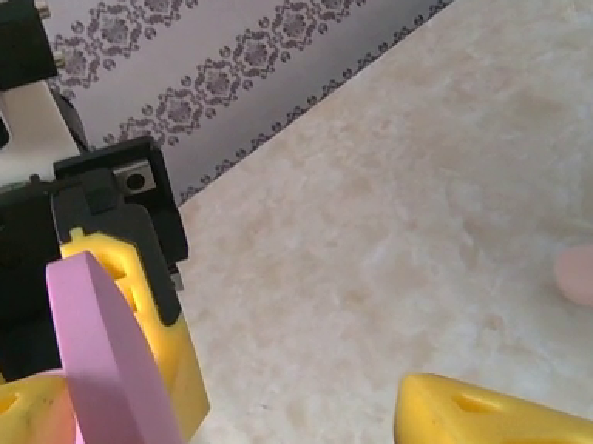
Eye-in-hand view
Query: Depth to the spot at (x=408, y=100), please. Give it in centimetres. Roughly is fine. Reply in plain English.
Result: The distance from the camera to the spot at (x=408, y=100) is 67 centimetres.
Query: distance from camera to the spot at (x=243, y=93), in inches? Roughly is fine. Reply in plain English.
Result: From where the picture was taken, the spot at (x=243, y=93) is about 31 inches away.
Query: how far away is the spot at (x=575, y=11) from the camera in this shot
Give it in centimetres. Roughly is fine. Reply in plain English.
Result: The camera is separated from the spot at (x=575, y=11) by 64 centimetres.
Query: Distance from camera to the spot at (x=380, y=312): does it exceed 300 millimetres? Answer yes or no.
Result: Yes
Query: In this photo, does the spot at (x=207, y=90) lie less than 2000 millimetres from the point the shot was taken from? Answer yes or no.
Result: Yes
